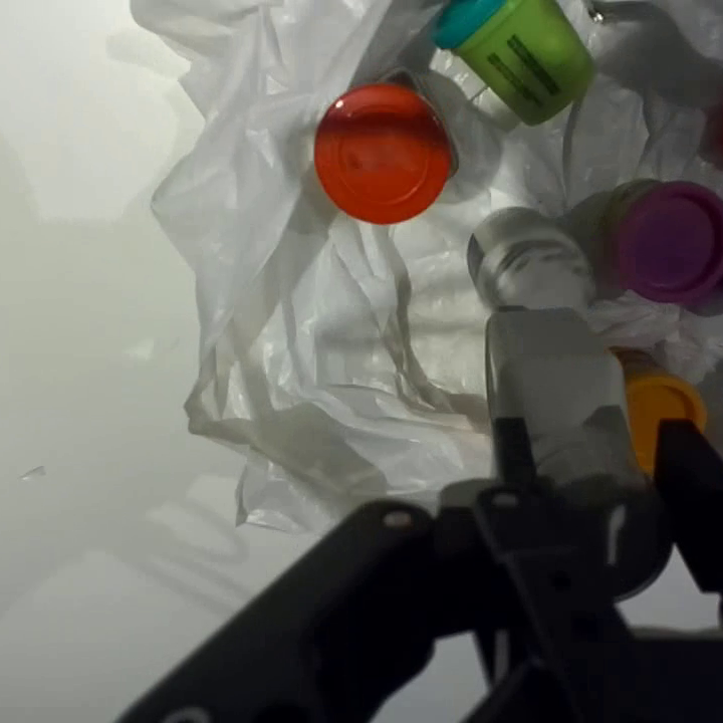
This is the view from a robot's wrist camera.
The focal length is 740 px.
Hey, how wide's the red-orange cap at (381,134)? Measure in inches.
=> It measures about 1.7 in.
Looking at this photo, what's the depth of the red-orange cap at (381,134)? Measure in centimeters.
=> I'd estimate 23.1 cm.
